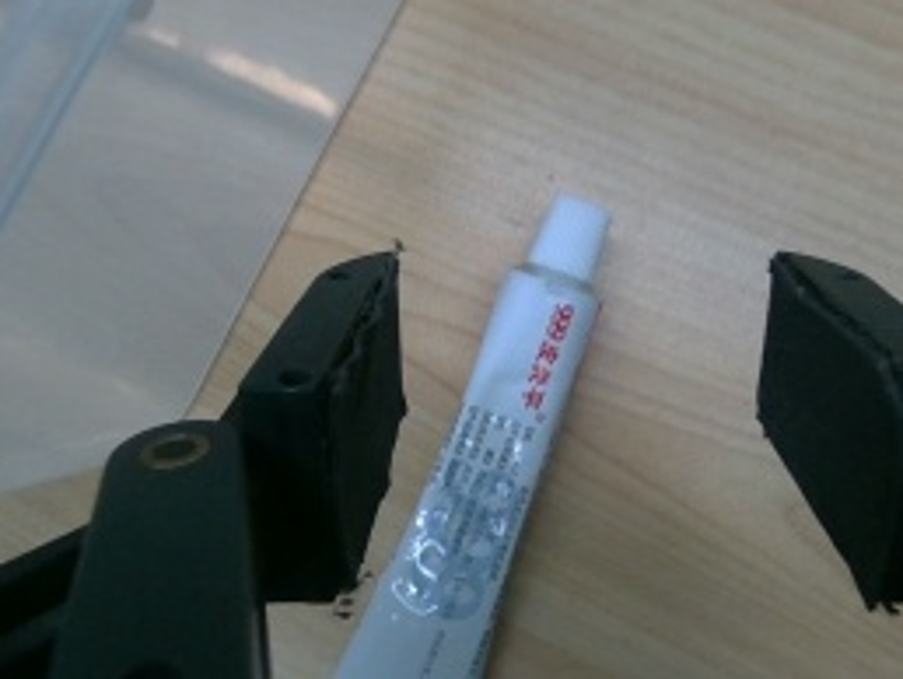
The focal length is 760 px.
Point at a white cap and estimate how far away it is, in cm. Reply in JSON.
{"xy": [568, 236], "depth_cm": 16.4}
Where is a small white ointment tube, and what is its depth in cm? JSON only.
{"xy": [421, 635], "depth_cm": 14.7}
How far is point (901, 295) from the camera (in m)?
0.171
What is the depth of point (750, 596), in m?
0.163
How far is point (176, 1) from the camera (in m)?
0.189
